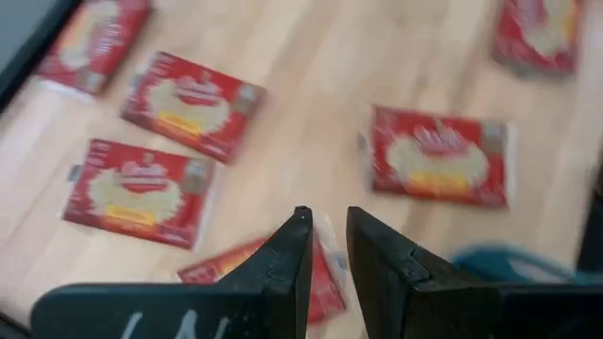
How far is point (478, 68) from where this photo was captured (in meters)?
0.40

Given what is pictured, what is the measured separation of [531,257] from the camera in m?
0.33

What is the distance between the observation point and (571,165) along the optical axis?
363 millimetres

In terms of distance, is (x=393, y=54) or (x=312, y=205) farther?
(x=393, y=54)

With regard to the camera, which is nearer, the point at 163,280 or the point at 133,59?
the point at 163,280

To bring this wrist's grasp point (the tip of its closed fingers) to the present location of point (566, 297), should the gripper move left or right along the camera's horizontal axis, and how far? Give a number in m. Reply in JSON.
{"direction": "right", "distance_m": 0.020}

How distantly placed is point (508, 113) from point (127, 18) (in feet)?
1.72

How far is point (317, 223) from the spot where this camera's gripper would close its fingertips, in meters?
0.25

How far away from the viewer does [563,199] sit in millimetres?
353

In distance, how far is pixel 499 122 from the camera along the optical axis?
0.38 meters

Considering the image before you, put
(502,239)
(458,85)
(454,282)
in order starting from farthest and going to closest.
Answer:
(458,85) → (502,239) → (454,282)

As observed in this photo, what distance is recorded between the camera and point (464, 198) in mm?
341

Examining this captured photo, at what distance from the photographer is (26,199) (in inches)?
14.62

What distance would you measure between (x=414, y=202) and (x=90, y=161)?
1.281 ft

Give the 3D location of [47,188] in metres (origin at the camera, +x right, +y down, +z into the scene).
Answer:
(-0.318, 0.020, 0.374)

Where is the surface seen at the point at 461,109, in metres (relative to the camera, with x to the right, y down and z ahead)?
(0.200, -0.080, 0.385)

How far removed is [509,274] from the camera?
0.30m

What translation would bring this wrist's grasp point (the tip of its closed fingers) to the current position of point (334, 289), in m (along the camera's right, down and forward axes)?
(0.022, 0.104, 0.210)

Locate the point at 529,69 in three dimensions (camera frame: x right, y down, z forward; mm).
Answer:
(289, -133, 388)

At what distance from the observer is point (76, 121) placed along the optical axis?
1.300 ft

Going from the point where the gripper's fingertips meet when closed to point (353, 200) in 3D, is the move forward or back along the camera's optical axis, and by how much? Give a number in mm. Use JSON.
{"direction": "forward", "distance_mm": 250}

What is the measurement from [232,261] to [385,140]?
22.3 centimetres

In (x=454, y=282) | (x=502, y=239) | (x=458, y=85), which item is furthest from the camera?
(x=458, y=85)

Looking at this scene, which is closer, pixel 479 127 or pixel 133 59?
pixel 479 127

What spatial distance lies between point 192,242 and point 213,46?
0.27 meters

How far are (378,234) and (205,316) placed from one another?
56 mm

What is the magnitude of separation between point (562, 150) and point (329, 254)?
0.31 metres
